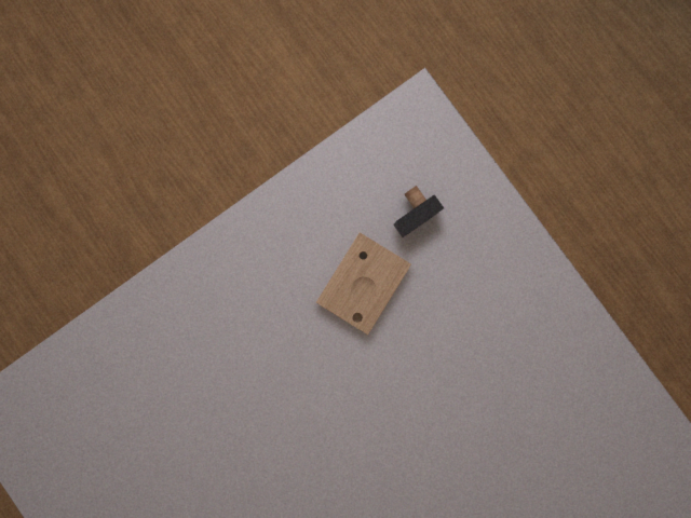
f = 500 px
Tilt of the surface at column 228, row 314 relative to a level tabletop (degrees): 0
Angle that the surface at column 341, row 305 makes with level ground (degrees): 0
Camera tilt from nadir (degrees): 3
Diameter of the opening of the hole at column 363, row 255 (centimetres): 1
